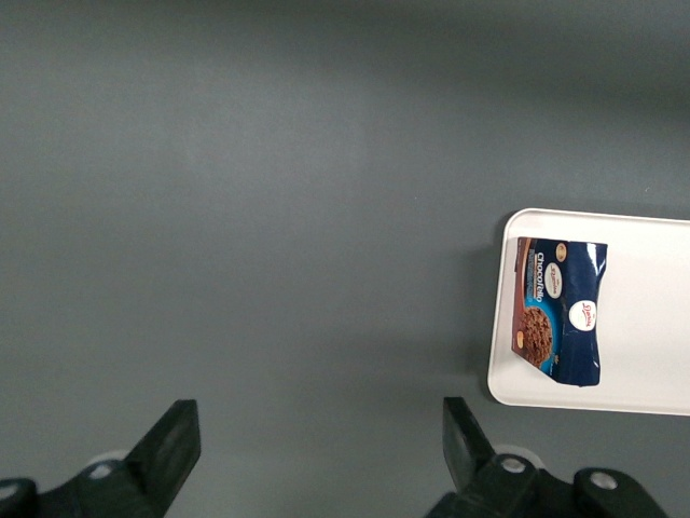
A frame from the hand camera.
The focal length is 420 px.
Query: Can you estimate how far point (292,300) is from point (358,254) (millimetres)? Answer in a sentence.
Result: Between point (358,254) and point (292,300), the distance is 103 millimetres.
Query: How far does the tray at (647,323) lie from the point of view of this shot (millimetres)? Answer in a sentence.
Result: In this image, the depth of the tray at (647,323) is roughly 535 millimetres.
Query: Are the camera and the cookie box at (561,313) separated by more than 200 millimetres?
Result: yes
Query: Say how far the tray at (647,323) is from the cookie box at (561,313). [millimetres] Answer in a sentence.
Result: In the real scene, the tray at (647,323) and the cookie box at (561,313) are separated by 213 millimetres, point to point.
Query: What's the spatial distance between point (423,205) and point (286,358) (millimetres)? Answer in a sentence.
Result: Between point (423,205) and point (286,358), the distance is 264 millimetres.
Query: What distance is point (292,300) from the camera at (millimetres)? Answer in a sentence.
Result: In this image, the depth of point (292,300) is roughly 536 millimetres.
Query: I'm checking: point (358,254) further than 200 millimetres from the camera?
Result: yes
